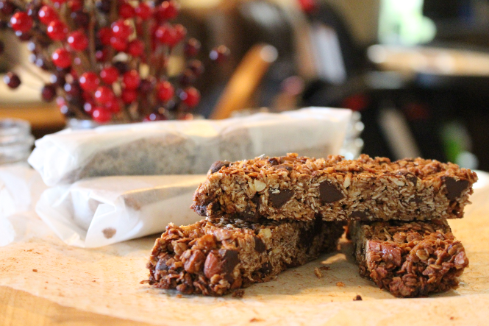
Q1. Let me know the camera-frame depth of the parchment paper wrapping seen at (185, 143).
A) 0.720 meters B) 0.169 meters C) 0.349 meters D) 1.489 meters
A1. C) 0.349 meters

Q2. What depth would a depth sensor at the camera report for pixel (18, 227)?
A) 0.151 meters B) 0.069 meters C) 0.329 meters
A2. C) 0.329 meters

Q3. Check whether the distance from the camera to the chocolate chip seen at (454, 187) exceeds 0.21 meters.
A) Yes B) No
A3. A) Yes

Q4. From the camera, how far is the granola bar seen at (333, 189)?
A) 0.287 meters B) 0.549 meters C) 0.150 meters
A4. A) 0.287 meters

